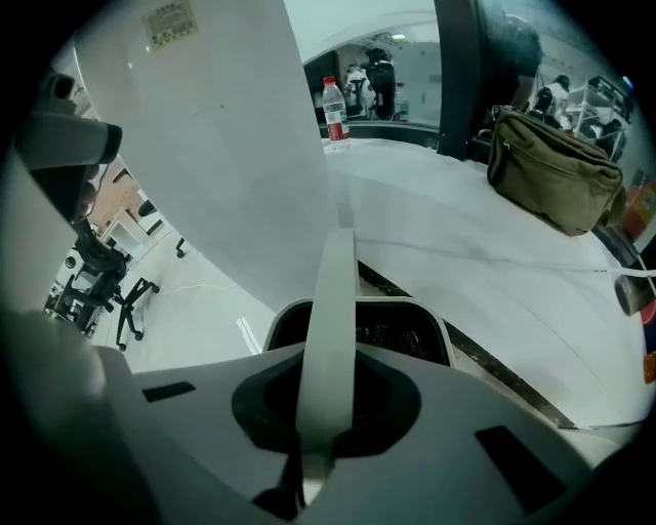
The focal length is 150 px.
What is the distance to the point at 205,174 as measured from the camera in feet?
0.508

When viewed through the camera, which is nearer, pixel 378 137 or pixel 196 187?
pixel 196 187

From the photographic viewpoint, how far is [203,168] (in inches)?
5.80

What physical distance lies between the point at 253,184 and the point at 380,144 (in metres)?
0.441

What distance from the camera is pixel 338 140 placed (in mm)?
405

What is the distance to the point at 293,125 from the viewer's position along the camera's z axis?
18.6 cm

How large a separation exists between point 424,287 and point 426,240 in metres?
0.137

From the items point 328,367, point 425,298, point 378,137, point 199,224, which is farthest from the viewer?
point 378,137

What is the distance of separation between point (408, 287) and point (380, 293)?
14.3 centimetres

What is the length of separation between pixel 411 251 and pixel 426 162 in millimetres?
218

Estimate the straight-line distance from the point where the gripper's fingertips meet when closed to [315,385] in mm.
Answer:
38

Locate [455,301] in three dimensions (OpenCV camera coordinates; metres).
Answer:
(0.279, 0.086, 0.284)

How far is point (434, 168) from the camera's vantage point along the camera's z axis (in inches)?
10.54

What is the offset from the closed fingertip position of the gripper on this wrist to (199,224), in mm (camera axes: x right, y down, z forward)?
(-190, -113, 82)

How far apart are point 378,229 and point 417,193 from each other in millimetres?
137

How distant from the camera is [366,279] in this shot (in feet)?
1.844

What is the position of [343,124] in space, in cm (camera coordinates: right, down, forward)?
(4.1, -41.5, 36.9)

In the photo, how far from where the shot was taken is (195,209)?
17.4 centimetres

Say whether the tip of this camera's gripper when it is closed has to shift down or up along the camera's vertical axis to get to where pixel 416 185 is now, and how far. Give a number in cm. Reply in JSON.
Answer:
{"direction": "up", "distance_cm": 19.3}

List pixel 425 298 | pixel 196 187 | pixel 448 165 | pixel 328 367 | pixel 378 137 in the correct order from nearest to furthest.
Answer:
pixel 328 367 < pixel 196 187 < pixel 448 165 < pixel 425 298 < pixel 378 137

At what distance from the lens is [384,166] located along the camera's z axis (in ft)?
0.988

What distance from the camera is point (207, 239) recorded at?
209 millimetres

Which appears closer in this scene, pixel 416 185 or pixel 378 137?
pixel 416 185

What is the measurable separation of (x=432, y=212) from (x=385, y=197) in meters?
0.093

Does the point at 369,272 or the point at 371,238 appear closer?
the point at 371,238

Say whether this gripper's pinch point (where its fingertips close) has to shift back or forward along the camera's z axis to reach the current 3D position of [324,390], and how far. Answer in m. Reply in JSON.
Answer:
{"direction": "back", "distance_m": 0.039}

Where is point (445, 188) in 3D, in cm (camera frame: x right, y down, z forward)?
(20.3, -13.3, 22.0)
